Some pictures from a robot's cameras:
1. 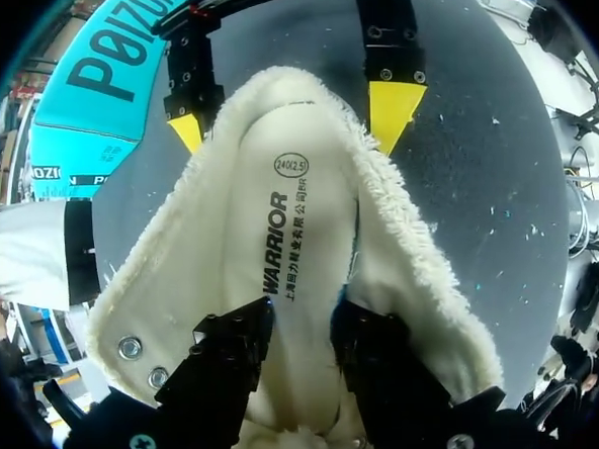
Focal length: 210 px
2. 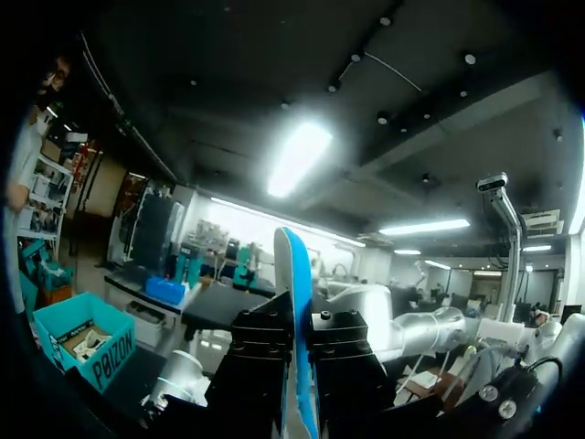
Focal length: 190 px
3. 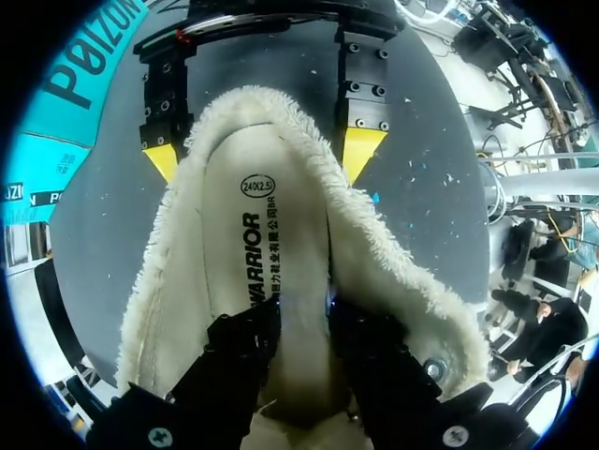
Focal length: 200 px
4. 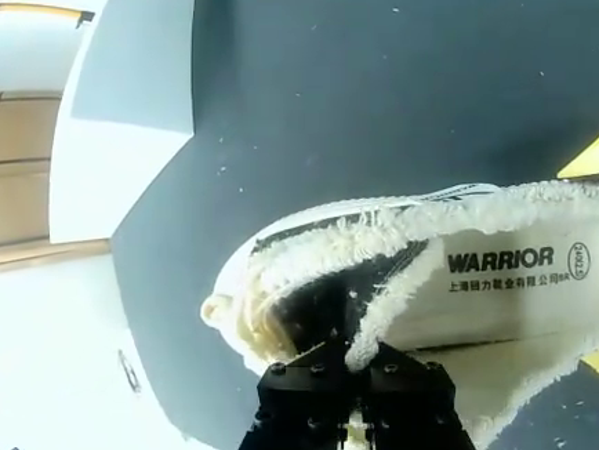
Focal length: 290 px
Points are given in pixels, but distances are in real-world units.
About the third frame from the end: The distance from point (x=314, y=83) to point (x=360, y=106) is 65 centimetres.
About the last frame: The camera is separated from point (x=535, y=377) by 7 centimetres.
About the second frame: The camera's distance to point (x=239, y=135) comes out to 332 centimetres.
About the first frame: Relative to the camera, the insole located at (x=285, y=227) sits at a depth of 10 centimetres.
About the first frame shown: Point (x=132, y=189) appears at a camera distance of 20 centimetres.
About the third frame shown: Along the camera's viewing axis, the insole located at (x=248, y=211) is 10 centimetres out.
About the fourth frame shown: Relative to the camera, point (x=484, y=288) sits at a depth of 12 centimetres.
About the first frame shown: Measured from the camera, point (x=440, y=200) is 9 centimetres away.
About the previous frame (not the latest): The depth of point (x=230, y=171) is 10 centimetres.
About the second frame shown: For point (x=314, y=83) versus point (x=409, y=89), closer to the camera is point (x=409, y=89).
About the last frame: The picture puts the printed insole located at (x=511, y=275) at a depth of 11 centimetres.
